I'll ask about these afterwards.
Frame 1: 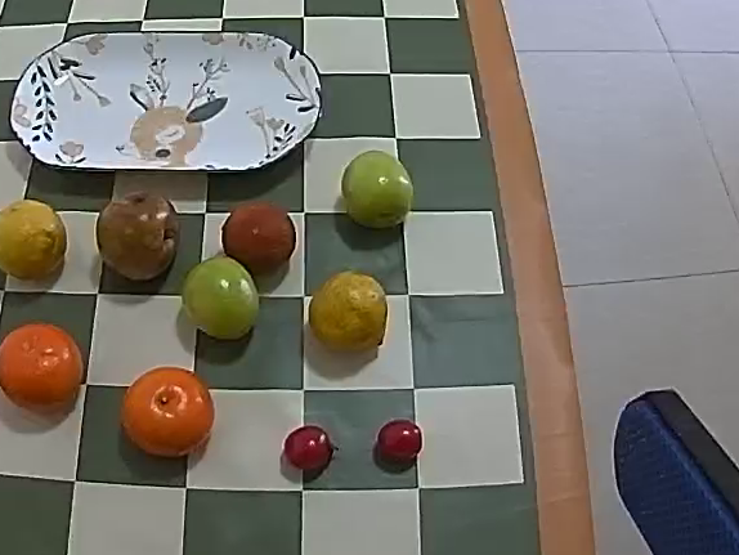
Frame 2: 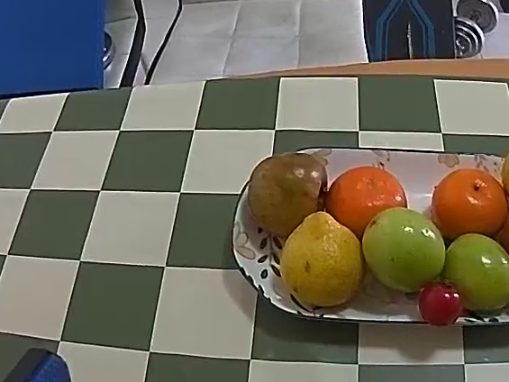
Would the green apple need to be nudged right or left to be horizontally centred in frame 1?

right

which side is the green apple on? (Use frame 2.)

right

